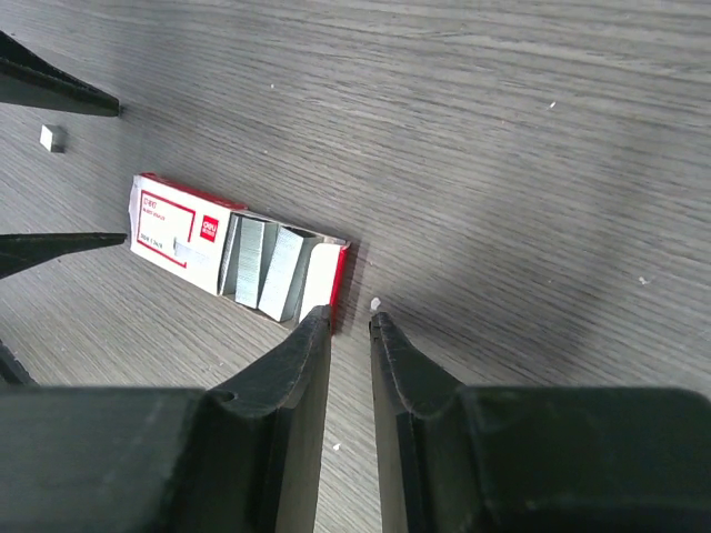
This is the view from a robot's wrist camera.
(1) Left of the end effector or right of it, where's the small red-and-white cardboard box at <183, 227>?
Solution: left
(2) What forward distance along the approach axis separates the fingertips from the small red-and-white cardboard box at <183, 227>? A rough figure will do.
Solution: 2 inches
